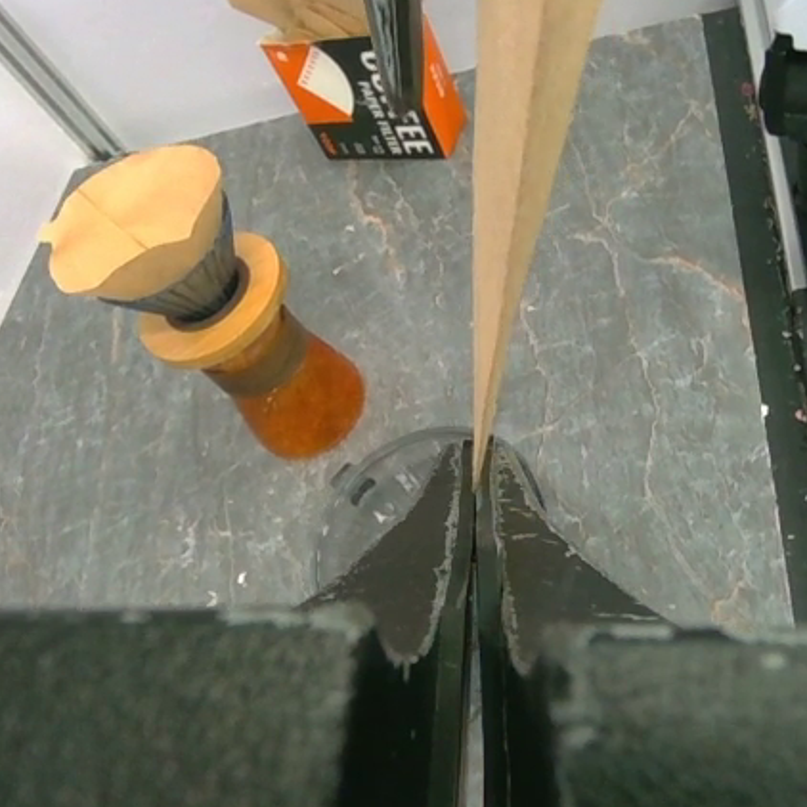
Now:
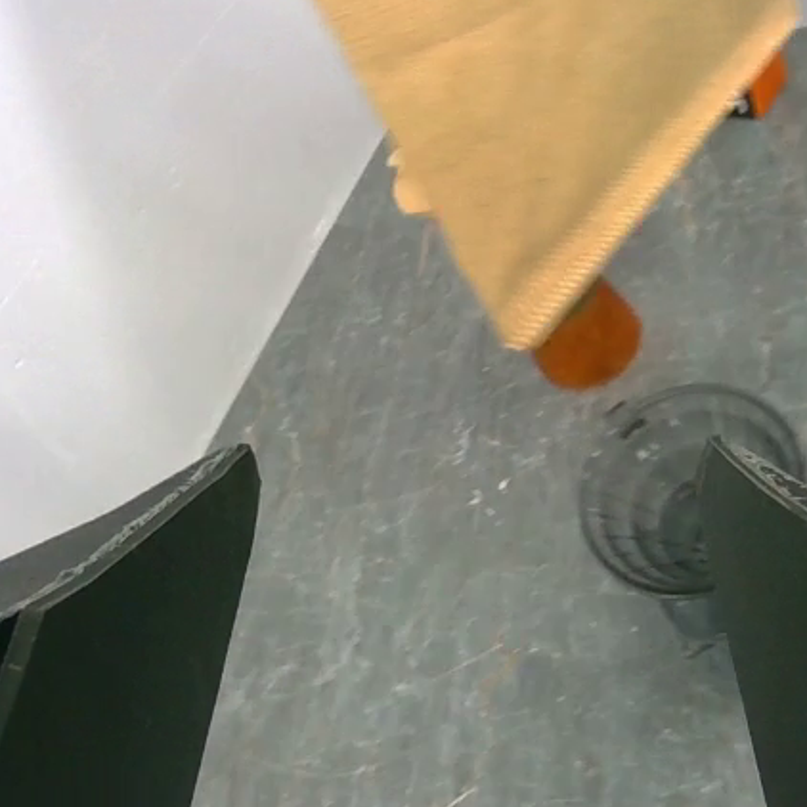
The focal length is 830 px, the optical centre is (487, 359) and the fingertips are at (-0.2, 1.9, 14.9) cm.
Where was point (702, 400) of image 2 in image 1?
[428, 447]
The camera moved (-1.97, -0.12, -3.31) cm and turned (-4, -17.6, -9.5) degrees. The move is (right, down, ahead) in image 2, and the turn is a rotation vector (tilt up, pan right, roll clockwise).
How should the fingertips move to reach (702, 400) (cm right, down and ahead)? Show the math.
Match in image 1: (428, 447)
Lens distortion: small
Corrected for the turn = (428, 447) rotated by (4, 17.6, 9.5) degrees = (676, 400)
Disparity in x = 676 - 702 = -26 px
Pixels from centre = 676 - 487 = 189 px
Depth = (focal length · move right - pixels from centre · move ahead) / disparity = (830 · (-1.97) - 189 · (-3.31)) / (-26) = (-1635.1 - (-625.59)) / (-26) = -1009.51 / (-26) = 38.8 cm
Right of the camera = (x - centre x) · depth / focal length = (702 - 487) · 38.8 / 830 = 10.1 cm
Down from the camera = (y - centre y) · depth / focal length = (400 - 359) · 38.8 / 830 = 1.9 cm
Offset = (right, down, depth) - fingertips = (10.1, 1.9, 38.8) - (-0.2, 1.9, 14.9) = (10.3, 0.0, 23.9) cm
Would closing now pinch that exact spot? no
